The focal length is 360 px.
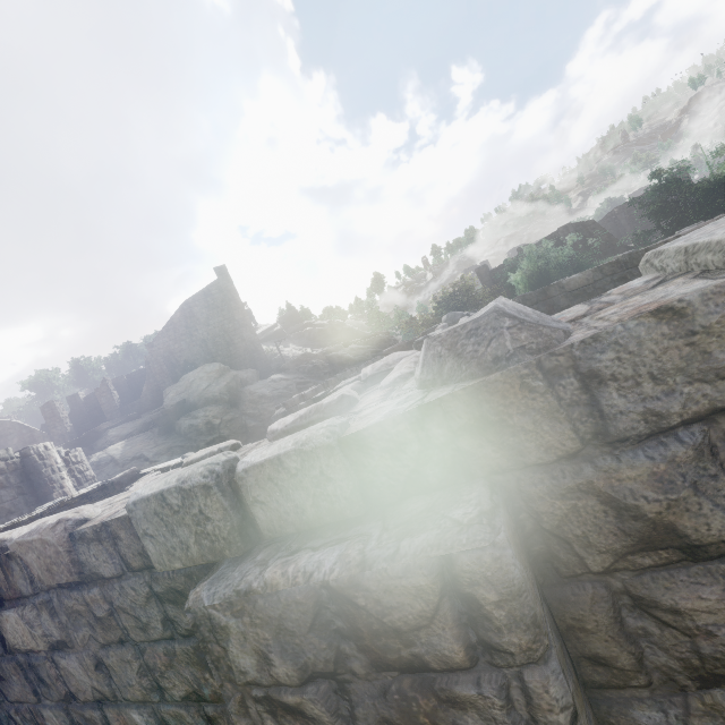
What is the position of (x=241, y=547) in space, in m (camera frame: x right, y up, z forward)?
(-0.52, -0.80, 1.57)

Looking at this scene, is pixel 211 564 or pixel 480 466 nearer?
pixel 480 466

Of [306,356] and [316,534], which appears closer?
[316,534]

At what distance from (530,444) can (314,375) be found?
35.0 metres

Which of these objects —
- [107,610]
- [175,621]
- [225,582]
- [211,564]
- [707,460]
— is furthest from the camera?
[107,610]

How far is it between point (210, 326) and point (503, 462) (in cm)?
4068

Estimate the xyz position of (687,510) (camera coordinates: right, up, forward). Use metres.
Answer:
(0.94, -0.43, 1.05)

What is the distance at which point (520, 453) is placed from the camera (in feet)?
3.85

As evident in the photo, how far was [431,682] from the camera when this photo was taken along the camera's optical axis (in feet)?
3.59

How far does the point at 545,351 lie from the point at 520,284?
31.2 m

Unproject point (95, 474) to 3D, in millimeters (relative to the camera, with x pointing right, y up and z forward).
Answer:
(-19801, -8282, 26906)

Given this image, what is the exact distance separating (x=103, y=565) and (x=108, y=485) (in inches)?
355

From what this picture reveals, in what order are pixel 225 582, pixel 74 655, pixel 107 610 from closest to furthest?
1. pixel 225 582
2. pixel 107 610
3. pixel 74 655

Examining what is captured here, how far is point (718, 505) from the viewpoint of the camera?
1018 millimetres

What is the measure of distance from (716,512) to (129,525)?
2.47m

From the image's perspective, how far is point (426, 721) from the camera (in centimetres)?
112

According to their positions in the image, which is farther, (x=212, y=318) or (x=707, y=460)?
(x=212, y=318)

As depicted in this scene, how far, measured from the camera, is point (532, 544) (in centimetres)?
122

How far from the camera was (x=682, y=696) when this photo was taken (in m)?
1.16

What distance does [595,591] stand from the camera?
1.18m

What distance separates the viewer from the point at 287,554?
137 cm

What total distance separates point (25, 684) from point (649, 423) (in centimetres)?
443

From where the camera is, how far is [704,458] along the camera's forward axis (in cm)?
101
